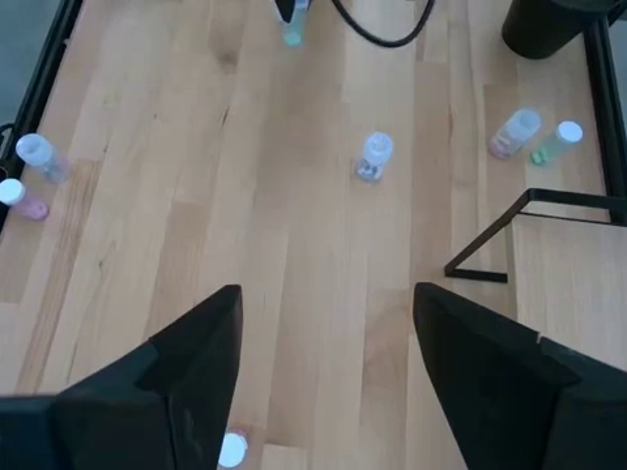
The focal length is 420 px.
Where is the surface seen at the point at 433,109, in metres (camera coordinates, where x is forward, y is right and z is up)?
(0.561, 0.156, 0.165)

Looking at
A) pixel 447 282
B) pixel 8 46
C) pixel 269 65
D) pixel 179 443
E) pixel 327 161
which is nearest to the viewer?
pixel 179 443

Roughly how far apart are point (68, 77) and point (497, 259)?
0.59m

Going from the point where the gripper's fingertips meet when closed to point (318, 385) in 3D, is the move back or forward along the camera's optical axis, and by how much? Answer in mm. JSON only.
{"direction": "forward", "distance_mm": 329}

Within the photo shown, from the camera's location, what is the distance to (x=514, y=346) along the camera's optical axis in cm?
7.5

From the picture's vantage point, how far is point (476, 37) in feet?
1.99

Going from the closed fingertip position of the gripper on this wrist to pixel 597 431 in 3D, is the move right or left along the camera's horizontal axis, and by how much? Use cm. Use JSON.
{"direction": "right", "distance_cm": 3.1}

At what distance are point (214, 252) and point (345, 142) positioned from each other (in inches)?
8.35

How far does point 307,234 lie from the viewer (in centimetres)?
49.2

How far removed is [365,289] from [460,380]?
0.39 meters

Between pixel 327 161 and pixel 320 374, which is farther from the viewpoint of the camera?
pixel 327 161

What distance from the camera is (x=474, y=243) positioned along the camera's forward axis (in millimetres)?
411

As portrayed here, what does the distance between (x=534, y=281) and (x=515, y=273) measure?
0.01 meters

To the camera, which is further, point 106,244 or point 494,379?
point 106,244

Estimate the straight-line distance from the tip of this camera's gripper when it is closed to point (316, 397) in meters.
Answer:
0.36

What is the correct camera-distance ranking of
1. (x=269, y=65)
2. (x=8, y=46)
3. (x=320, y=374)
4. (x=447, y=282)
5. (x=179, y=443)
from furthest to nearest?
(x=8, y=46), (x=269, y=65), (x=447, y=282), (x=320, y=374), (x=179, y=443)

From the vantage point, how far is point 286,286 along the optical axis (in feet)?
1.54

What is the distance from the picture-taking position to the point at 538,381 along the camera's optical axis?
0.06 m

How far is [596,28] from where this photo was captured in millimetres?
610

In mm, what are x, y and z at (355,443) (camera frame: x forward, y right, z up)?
(424, 42, -207)

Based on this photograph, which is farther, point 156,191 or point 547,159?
point 547,159

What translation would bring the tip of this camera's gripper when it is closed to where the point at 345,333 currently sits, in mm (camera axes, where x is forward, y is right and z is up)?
(349, 30, -88)

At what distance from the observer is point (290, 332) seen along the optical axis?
45.4 cm

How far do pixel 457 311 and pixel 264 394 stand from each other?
380 mm

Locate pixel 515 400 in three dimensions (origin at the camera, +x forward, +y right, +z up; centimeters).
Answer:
(6.9, 3.2, -2.6)

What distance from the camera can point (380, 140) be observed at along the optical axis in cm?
47.0

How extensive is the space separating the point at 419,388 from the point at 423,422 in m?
0.03
